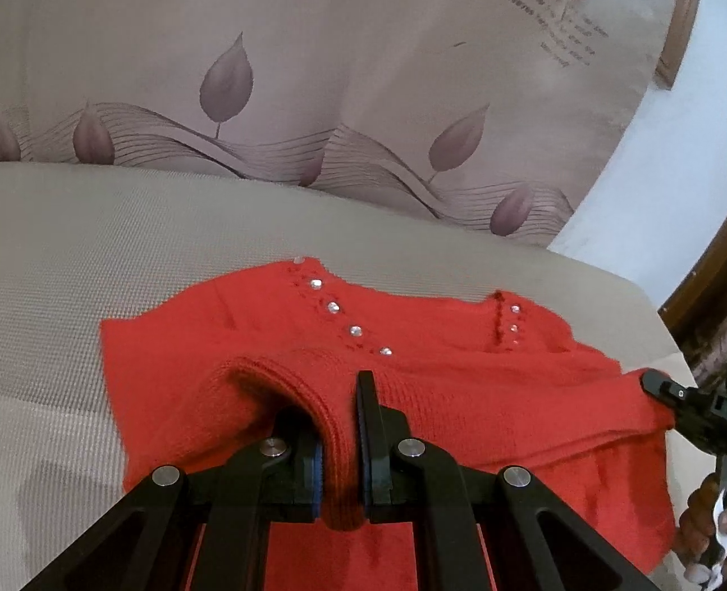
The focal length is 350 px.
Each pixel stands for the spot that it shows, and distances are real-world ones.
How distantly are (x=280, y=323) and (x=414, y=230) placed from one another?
0.660 feet

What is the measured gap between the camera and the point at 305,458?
0.076 metres

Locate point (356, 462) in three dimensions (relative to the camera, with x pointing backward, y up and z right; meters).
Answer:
(-0.081, -0.042, -0.001)

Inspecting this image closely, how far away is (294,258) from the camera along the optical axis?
0.255 m

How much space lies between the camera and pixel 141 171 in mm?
287

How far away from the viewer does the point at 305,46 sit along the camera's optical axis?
9.82 inches

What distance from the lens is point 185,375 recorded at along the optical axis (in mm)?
145

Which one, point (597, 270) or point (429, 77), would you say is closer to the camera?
point (429, 77)

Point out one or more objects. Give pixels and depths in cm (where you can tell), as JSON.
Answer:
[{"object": "pale curtain", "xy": [282, 50], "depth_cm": 25.0}, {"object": "small red knit sweater", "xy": [450, 359], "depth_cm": 23.2}, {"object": "beige cushion", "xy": [29, 274]}]

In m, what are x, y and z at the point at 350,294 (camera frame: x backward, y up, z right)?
(-0.252, 0.001, -0.010)

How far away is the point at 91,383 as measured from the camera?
14.3 centimetres

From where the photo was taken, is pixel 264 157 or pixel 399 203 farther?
pixel 399 203

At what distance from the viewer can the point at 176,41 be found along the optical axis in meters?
0.215

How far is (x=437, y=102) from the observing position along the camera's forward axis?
0.906ft

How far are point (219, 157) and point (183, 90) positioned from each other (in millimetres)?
87

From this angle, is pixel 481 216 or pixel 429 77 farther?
pixel 481 216

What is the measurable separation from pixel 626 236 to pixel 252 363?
625 millimetres

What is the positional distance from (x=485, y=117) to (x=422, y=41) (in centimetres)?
10.4
